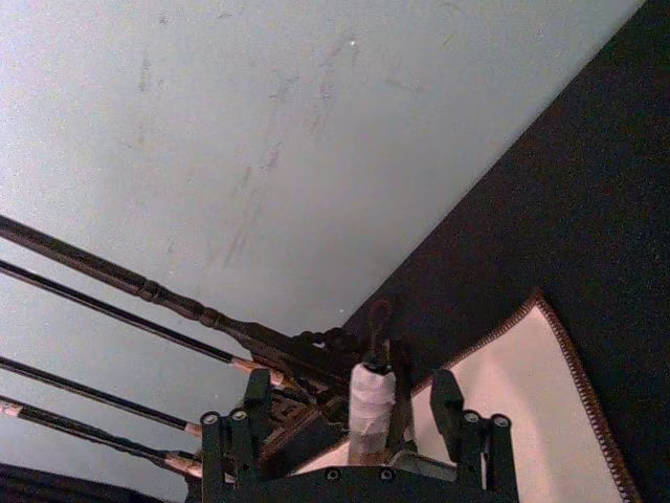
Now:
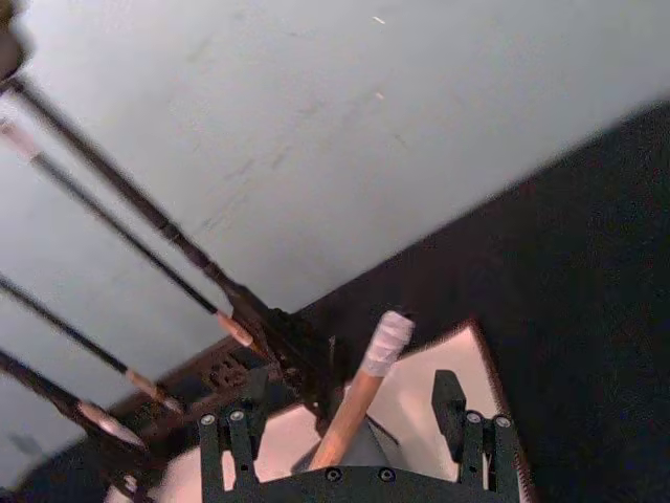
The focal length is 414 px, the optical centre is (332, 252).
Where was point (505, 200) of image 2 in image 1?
[560, 111]
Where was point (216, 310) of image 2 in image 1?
[231, 358]
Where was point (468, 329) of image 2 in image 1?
[536, 309]
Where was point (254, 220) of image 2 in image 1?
[278, 228]
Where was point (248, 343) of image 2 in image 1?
[278, 382]
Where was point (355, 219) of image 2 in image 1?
[383, 194]
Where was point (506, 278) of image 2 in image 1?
[578, 223]
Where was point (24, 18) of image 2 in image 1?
out of view
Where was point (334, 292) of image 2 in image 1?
[391, 278]
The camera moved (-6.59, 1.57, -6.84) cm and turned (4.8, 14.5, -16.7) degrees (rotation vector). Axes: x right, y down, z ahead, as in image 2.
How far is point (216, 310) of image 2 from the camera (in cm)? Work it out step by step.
Match in image 1: (231, 358)
Lens distortion: small
With the camera's turn undone = (231, 358) rotated by (-4.8, -14.5, 16.7) degrees = (70, 355)
Shift in x = 70 − 216 = -146 px
Pixels from centre = 70 − 332 = -262 px
Depth = (focal length × move right − pixels from centre × move ahead) ÷ shift = (414 × (-6.59) − (-262) × (-6.84)) ÷ (-146) = (-2728.26 − 1792.08) ÷ (-146) = -4520.34 ÷ (-146) = 31.0 cm
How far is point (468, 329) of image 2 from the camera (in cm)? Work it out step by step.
Match in image 1: (536, 309)
Lens distortion: small
With the camera's turn undone = (536, 309) rotated by (-4.8, -14.5, 16.7) degrees = (394, 377)
Shift in x = 394 − 468 = -74 px
Pixels from centre = 394 − 332 = 62 px
Depth = (focal length × move right − pixels from centre × move ahead) ÷ shift = (414 × (-6.59) − 62 × (-6.84)) ÷ (-74) = (-2728.26 − (-424.08)) ÷ (-74) = -2304.18 ÷ (-74) = 31.1 cm
